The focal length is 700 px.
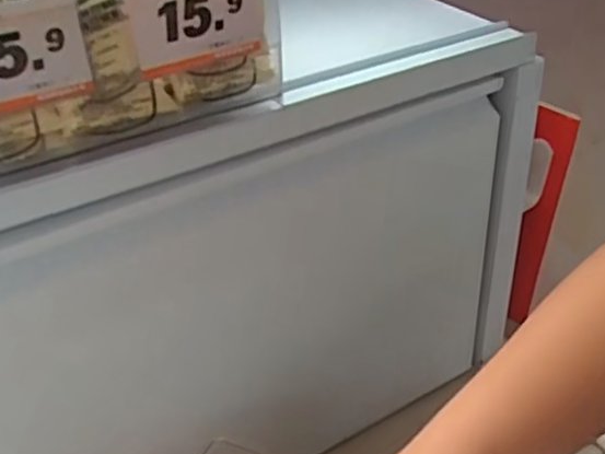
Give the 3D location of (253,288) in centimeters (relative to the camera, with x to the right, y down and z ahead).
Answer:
(-4.2, 5.2, 60.0)

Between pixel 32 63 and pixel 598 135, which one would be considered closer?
pixel 32 63

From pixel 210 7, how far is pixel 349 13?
1.187ft

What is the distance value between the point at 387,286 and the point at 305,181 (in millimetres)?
200

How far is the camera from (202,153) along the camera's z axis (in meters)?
0.485

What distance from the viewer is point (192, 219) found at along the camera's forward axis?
20.14 inches

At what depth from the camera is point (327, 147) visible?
53.9 cm

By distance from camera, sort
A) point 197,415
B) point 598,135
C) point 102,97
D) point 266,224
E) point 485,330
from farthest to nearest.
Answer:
point 598,135 > point 485,330 > point 197,415 > point 266,224 > point 102,97

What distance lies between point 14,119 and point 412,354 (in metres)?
0.492

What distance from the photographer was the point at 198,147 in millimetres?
481

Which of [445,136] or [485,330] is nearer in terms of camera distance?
[445,136]

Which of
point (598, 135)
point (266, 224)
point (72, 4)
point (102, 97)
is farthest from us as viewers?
point (598, 135)

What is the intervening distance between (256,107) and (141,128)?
85 mm

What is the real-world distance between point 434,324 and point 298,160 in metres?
0.310

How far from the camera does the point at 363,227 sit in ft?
2.109

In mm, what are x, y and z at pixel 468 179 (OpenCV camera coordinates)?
(154, -44, 645)

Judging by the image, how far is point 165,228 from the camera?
50.6 cm

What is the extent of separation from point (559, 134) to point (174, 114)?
41.0cm

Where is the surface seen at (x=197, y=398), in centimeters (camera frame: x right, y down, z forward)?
(-9.1, 14.9, 61.8)

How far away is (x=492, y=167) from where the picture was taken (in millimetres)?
646

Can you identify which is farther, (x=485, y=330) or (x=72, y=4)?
(x=485, y=330)

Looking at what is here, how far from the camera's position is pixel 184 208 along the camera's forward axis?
0.500m

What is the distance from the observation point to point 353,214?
624 mm
